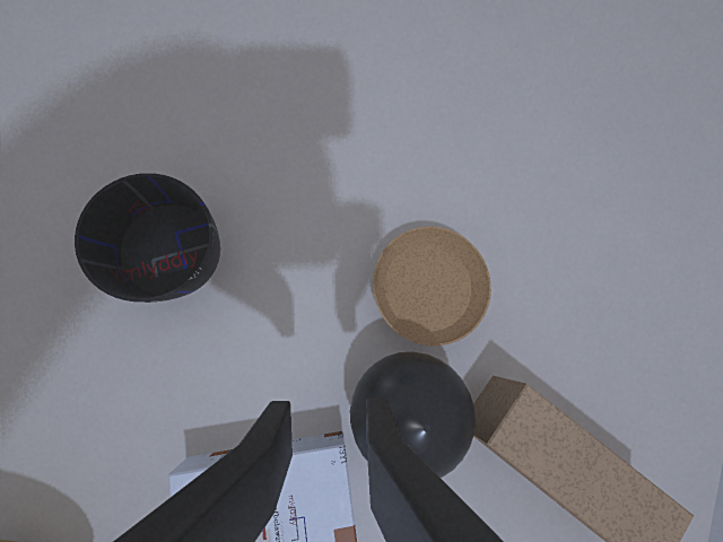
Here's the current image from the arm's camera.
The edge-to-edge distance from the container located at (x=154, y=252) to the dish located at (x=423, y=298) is 0.08 meters.
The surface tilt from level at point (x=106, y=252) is 81°.
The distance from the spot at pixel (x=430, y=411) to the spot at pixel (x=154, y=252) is 0.16 meters.
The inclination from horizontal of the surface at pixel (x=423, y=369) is 51°.
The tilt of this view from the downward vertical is 10°.
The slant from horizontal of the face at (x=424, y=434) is 7°.
